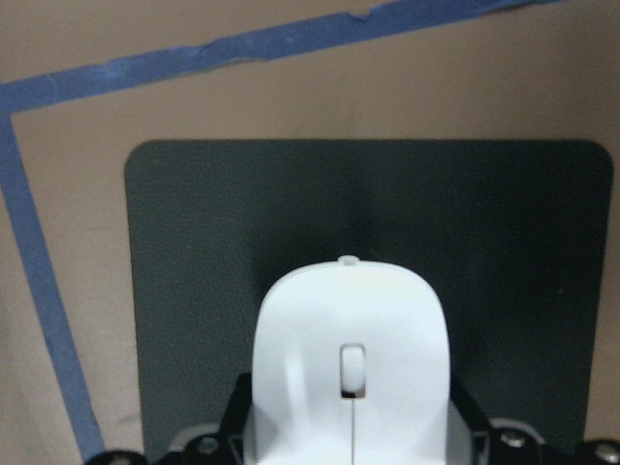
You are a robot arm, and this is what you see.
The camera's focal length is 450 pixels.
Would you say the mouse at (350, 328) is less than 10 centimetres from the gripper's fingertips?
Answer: yes
